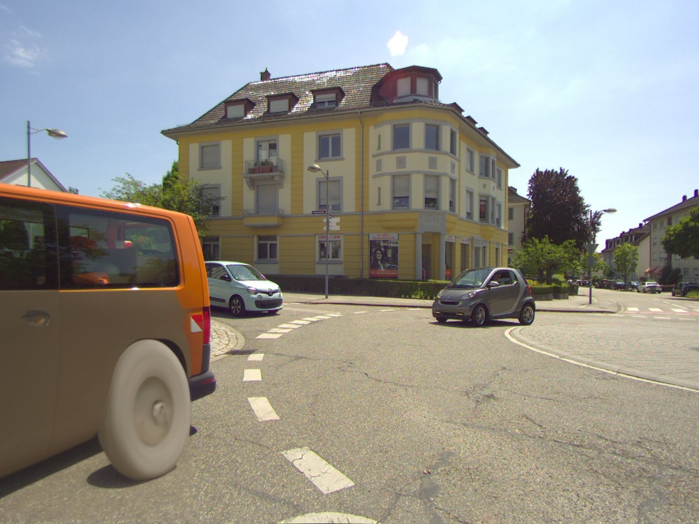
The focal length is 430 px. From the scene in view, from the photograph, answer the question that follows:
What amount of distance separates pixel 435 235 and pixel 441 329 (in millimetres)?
17884

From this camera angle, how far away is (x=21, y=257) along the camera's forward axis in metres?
3.91

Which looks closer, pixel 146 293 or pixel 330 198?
pixel 146 293

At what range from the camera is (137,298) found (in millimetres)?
3169

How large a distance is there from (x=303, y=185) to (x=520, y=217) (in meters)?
33.9

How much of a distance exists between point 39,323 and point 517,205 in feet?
183

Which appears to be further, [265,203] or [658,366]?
[265,203]

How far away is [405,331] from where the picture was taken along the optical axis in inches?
382

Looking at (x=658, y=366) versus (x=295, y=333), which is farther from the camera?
(x=295, y=333)

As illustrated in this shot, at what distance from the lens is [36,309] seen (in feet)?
8.56

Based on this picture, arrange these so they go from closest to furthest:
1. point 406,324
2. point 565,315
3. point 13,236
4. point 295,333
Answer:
point 13,236 → point 295,333 → point 406,324 → point 565,315

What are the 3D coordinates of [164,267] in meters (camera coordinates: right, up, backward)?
(-1.65, -0.04, -3.73)

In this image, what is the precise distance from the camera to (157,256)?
375 centimetres

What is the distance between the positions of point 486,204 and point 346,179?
525 inches

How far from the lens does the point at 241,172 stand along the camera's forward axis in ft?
95.5

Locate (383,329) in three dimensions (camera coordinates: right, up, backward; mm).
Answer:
(767, -1481, -9886)

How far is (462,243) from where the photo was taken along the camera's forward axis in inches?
1289

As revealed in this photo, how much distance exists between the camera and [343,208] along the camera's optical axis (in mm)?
28228

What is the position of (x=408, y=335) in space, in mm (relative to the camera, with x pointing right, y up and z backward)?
(1232, -1481, -9099)

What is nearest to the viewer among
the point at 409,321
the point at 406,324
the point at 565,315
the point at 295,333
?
the point at 295,333

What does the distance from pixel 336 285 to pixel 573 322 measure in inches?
479

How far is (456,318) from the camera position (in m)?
12.7

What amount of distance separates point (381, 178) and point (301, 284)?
28.7 feet
